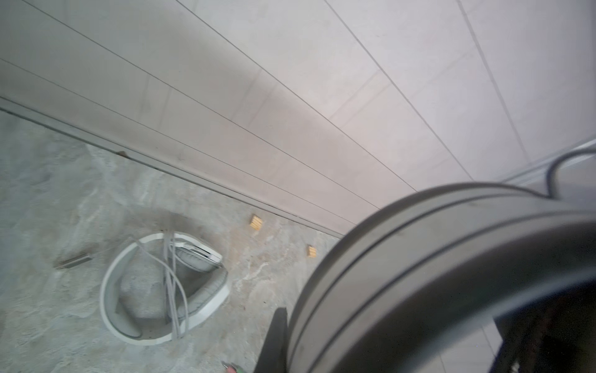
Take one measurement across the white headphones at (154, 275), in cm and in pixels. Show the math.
Real span ≈ 16.9 cm
Edges: (134, 242), (188, 330)
Apparent span = √((188 - 134)² + (330 - 242)²) = 103 px
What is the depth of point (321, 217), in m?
0.806
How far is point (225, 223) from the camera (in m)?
0.566
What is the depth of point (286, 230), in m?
0.694
